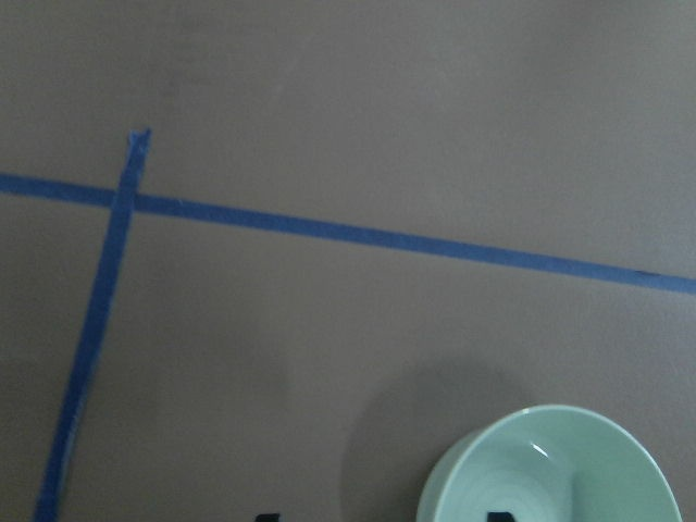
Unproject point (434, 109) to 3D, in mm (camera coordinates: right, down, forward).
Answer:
(51, -92, 301)

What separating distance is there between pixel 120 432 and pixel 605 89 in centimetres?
35.2

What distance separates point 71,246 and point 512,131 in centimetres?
25.2

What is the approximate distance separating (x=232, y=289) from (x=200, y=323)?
0.022 meters

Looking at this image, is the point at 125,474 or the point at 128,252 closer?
the point at 125,474

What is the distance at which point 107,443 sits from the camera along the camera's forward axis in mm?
216

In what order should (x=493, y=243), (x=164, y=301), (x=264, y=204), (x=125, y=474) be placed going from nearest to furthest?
(x=125, y=474)
(x=164, y=301)
(x=264, y=204)
(x=493, y=243)

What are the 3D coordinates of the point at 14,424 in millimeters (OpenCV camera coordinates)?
(-139, 67, 210)

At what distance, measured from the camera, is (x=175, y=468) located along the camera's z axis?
0.220m

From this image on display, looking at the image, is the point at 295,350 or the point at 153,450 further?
the point at 295,350

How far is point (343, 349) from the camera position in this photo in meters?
0.250

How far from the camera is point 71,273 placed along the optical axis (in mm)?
230

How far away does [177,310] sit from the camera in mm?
236

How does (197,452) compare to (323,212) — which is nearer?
(197,452)

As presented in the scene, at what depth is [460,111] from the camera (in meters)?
0.305

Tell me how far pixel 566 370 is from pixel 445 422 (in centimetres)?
7.8

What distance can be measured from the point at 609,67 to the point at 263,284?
28.0 centimetres

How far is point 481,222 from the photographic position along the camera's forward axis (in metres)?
0.288

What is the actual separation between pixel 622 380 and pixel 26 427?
29.8 cm

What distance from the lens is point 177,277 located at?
9.46 inches

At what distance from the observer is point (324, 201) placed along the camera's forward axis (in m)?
0.268

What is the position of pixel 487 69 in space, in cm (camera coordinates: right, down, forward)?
(8.8, -12.3, 31.9)

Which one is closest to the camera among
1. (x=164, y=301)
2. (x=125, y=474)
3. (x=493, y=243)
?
(x=125, y=474)
